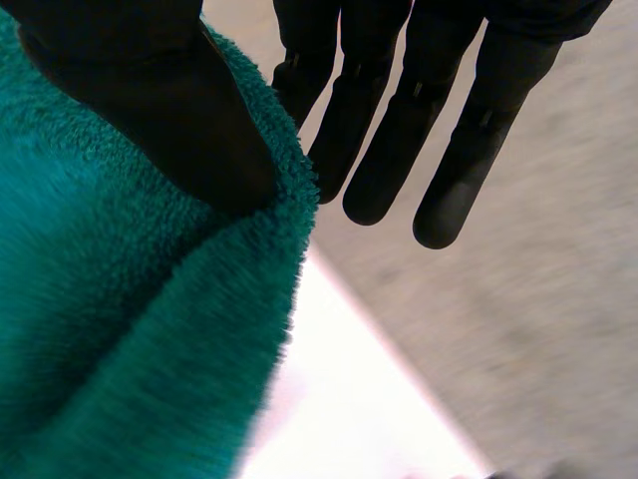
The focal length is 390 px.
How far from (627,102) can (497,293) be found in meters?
0.301

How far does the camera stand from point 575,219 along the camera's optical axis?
530 millimetres

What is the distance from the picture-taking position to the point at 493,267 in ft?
1.885

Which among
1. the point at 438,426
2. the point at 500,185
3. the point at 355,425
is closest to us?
the point at 355,425

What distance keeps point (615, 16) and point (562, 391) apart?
50.6 centimetres

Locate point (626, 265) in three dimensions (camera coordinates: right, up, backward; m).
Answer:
(0.405, -0.038, -0.506)

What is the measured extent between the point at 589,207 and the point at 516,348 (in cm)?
21.9

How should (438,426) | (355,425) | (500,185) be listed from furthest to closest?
(500,185)
(438,426)
(355,425)

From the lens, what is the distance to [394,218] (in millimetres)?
640

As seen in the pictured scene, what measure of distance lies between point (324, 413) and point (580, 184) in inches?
18.09

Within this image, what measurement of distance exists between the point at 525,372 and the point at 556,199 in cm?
24.9

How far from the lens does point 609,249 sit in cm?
51.4

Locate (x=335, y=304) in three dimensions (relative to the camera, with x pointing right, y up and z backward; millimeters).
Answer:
(25, -86, -496)

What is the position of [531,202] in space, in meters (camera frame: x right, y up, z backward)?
(0.306, 0.049, -0.553)

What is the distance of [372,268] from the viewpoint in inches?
25.81

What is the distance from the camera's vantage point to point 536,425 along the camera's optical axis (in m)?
0.551

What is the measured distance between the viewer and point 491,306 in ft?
1.890

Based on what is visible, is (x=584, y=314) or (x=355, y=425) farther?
(x=584, y=314)

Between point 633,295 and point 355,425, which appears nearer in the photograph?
point 355,425

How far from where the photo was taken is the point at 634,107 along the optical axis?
502mm

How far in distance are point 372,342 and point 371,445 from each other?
6.32 inches

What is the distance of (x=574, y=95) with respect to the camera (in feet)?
1.739

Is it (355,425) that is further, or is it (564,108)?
(564,108)
